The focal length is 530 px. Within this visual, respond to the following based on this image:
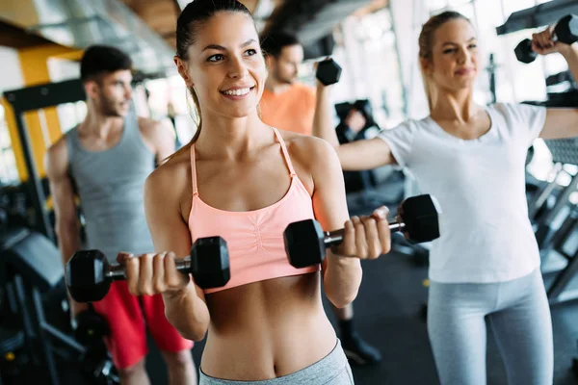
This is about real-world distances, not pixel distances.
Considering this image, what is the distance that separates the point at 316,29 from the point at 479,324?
8.16m

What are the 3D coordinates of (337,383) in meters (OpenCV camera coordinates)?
(0.10, 0.39, 1.09)

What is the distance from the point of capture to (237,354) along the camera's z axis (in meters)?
1.08

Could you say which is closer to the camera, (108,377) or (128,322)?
(128,322)

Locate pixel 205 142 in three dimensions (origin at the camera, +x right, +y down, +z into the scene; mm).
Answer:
(-183, -109, 1166)

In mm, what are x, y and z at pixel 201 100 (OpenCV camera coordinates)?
(-184, -194, 1119)

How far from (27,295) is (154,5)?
192 inches

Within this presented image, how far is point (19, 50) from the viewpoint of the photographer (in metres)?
9.84

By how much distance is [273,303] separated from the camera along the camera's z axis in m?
1.08

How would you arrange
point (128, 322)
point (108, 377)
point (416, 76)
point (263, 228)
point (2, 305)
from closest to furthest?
point (263, 228) < point (128, 322) < point (108, 377) < point (2, 305) < point (416, 76)

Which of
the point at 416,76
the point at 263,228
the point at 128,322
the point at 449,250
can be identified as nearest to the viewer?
the point at 263,228

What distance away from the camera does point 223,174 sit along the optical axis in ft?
3.69

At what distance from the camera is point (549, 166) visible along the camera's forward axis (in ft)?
17.5

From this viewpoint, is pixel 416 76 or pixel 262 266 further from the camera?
pixel 416 76

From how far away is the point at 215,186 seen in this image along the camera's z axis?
1.11 metres

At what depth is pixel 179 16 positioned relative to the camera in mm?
1160

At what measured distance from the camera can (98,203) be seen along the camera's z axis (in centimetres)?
203

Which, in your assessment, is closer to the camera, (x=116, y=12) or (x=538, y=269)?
(x=538, y=269)

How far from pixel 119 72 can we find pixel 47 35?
14.4ft

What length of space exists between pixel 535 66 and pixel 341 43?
8.73 m

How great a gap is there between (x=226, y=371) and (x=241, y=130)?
50cm

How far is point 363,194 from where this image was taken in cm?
659

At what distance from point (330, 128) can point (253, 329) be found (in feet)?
2.75
